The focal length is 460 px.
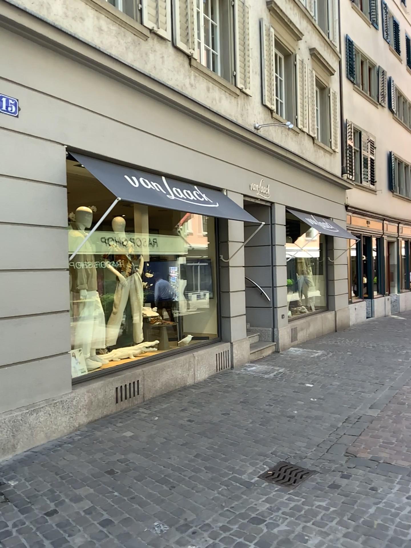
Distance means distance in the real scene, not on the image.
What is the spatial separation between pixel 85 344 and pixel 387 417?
325cm

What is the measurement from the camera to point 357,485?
3359 mm

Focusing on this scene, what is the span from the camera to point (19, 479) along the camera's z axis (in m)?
3.47

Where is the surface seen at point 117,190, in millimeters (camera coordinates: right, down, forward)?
(-940, -869, 4844)

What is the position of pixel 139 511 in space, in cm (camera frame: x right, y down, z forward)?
(-45, 159, 304)

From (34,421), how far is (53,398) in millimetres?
286

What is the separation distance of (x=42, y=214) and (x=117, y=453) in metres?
2.24

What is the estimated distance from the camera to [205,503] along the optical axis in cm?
315

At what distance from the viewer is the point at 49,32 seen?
4.12 meters

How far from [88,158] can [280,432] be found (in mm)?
3320

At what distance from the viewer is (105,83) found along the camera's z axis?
481 centimetres

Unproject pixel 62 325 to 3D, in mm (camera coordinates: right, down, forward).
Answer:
(-1376, 505, 4352)

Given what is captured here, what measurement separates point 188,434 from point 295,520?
161 cm

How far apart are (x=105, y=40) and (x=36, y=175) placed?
64.1 inches

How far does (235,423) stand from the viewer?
466 centimetres

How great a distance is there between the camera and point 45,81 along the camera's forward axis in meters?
4.25

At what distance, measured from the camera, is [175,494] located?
3.26m

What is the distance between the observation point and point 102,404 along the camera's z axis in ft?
15.9
